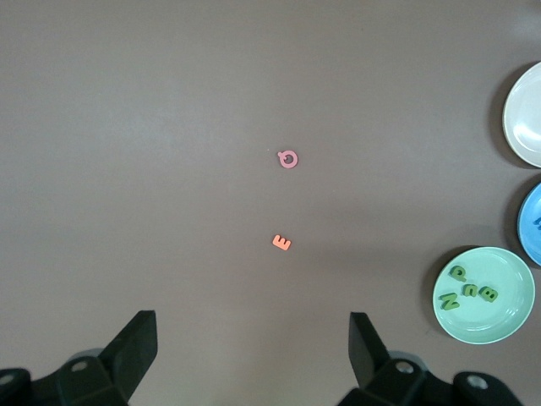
Prompt: How far does the camera sit from pixel x=82, y=19 in centimetres? A rough figure will do.
Response: 59 centimetres

Prompt: depth from camera for pixel x=316, y=16
Use centimetres. A rough figure will do.
Response: 59 centimetres

Prompt: Camera-to-pixel x=2, y=150 range in centimetres? A rough figure will do.
Response: 62 centimetres

Prompt: Say the depth of pixel x=4, y=186. Use centimetres. A rough figure will do.
Response: 63 centimetres

Prompt: How far away from the viewer does pixel x=421, y=46 sit in centimetres? A rough figure will do.
Response: 60 centimetres

Prompt: Pixel x=433, y=306 is how far from the camera in centimetres? A rough figure will do.
Response: 66 centimetres

